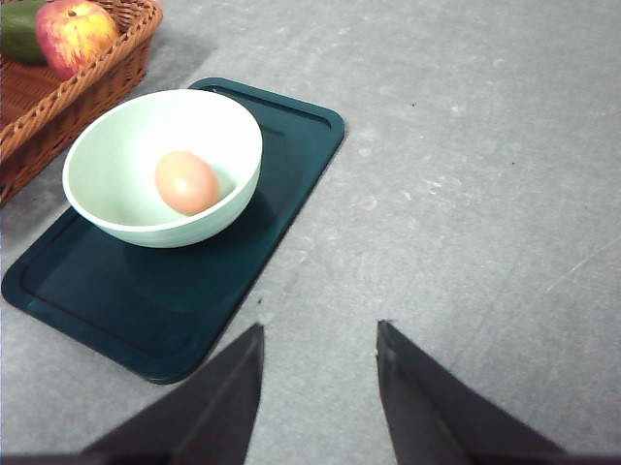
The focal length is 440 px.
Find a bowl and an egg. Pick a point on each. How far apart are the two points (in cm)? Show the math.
Bowl: at (109, 170), depth ≈ 32.5 cm
Egg: at (186, 181), depth ≈ 31.5 cm
Gap across the image ≈ 6.1 cm
Depth gap = 32.5 − 31.5 = 1.0 cm
Distance = √(gap across the image² + depth gap²) = √(6.1² + 1.0²) = 6.2 cm
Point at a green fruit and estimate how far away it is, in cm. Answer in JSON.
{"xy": [17, 36], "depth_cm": 40.7}
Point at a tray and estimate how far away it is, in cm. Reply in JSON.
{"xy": [151, 309], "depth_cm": 29.7}
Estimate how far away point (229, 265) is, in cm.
31.5
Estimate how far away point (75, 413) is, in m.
0.265
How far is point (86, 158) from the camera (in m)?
0.311
